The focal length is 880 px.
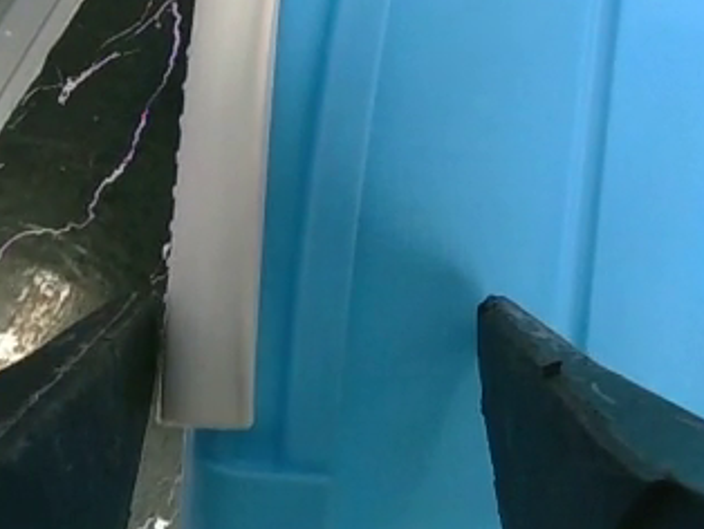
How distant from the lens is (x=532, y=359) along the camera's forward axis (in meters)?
0.12

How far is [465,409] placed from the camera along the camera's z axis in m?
0.16

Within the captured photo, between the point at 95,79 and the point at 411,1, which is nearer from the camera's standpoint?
the point at 411,1

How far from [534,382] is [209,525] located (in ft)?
0.20

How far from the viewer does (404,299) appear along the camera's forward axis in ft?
0.52

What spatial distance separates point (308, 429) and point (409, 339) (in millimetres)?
25

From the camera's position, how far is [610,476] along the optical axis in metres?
0.09

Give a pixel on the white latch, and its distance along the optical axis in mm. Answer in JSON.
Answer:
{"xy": [220, 173], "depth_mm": 140}

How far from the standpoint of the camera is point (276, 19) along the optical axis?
144mm

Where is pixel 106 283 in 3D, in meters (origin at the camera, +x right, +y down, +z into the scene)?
(-0.088, 0.007, 0.311)

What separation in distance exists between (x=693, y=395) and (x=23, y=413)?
0.13 meters

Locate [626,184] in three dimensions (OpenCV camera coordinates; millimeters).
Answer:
(53, -16, 171)

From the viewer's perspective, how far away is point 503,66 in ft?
0.54

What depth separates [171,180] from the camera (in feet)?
1.04

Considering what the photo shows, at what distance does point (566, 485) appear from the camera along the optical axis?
10.1cm

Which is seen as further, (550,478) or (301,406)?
(301,406)

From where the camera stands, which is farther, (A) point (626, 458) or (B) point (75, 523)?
(B) point (75, 523)

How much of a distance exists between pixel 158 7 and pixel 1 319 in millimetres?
125
